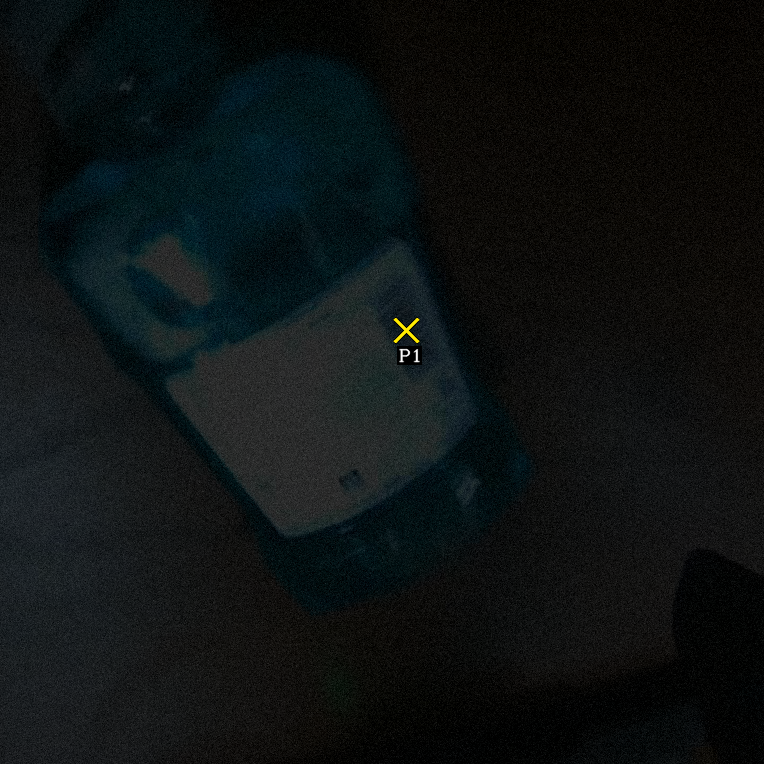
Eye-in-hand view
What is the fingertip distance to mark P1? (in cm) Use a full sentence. Measured from the fingertips, mark P1 is 7.6 centimetres away.
